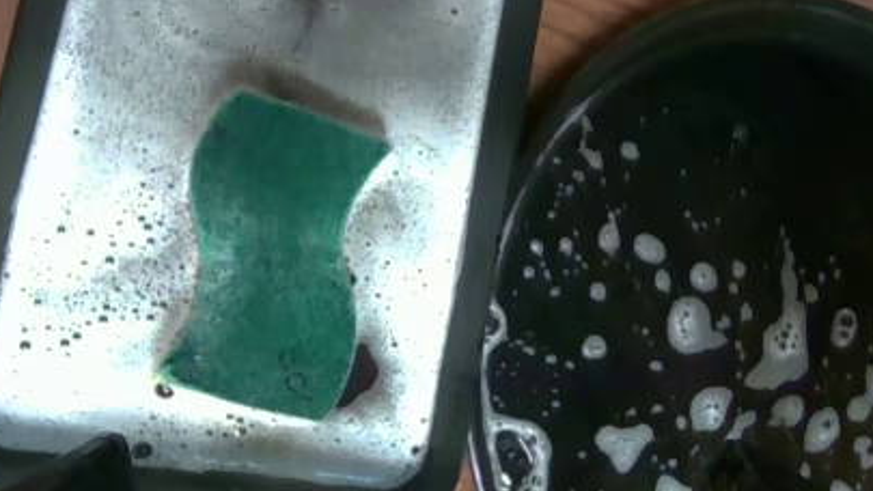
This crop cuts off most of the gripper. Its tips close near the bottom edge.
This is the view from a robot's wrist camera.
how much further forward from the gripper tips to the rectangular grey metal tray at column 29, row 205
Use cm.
about 16.3 centimeters
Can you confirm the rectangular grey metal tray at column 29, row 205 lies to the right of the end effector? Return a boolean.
false
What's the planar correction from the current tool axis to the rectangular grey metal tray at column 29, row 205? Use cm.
left 14.5 centimeters, down 3.4 centimeters
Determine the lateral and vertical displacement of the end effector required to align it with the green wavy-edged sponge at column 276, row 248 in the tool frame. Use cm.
left 5.3 centimeters, down 5.0 centimeters
